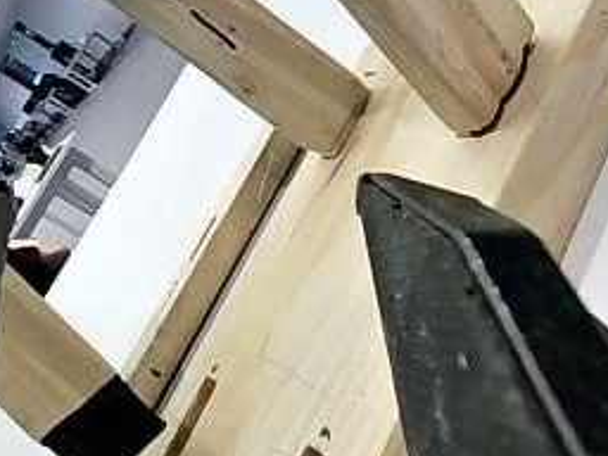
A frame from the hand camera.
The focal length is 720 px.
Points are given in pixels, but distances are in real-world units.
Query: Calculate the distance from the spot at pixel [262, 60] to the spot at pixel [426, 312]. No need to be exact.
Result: 9 inches
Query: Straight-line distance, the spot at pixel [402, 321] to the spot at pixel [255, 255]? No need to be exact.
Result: 10 inches
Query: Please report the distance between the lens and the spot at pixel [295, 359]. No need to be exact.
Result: 10 inches
